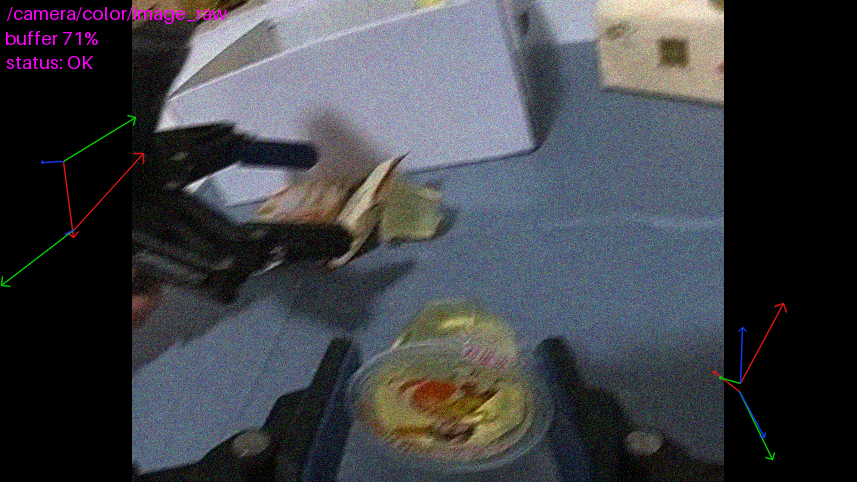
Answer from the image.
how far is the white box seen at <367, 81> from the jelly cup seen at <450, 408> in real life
258 mm.

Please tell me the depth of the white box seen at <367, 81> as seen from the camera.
315 mm.

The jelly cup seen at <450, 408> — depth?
110 mm.

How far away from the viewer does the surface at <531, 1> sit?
453 mm.

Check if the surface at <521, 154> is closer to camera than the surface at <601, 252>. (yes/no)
No.

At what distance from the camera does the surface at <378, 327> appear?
261 mm.

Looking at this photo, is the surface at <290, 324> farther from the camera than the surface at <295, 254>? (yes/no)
Yes.

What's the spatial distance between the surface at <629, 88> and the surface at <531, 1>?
175 mm.

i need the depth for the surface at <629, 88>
350 mm.

